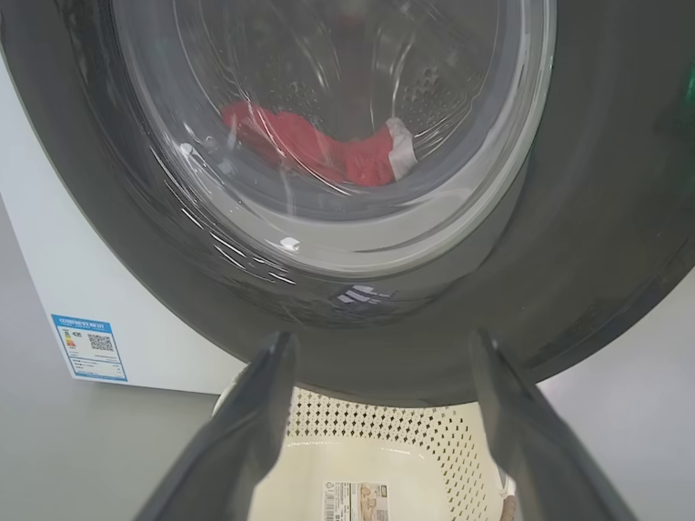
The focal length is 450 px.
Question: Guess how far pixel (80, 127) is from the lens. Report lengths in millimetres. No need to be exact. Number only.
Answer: 374

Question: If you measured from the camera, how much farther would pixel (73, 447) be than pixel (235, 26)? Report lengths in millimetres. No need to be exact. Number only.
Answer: 129

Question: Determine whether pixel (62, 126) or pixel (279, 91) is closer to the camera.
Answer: pixel (62, 126)

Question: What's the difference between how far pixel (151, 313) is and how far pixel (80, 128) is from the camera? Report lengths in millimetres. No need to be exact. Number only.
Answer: 144

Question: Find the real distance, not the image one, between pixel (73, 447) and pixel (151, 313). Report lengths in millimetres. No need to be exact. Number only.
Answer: 203

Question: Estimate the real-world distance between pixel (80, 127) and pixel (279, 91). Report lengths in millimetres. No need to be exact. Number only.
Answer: 175

